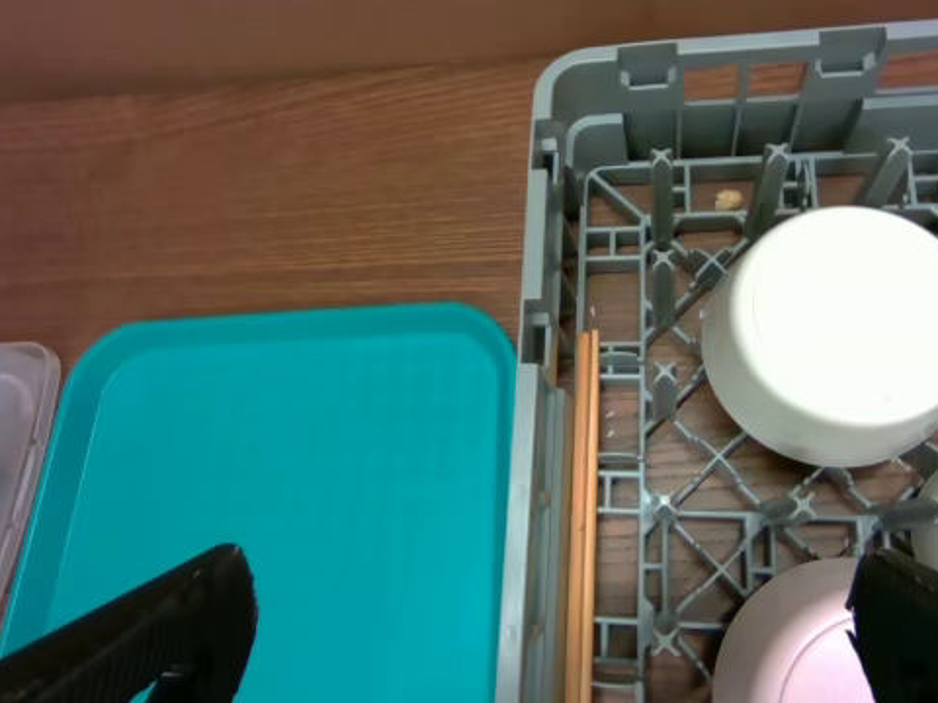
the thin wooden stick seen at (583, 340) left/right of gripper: right
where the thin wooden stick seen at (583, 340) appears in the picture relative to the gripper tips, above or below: above
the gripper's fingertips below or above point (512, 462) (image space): below
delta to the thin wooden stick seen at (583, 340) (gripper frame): 1.4 cm right, 6.6 cm down and 24.0 cm forward
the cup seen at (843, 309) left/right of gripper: right
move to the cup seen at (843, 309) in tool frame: 11.6 cm right, 2.1 cm down and 16.9 cm forward
